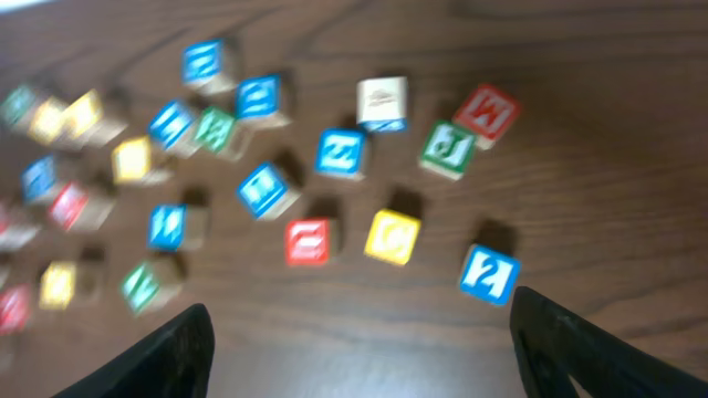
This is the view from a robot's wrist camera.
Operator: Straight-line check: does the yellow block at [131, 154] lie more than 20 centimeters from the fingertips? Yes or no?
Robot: Yes.
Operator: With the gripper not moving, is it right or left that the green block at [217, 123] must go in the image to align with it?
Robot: Right.
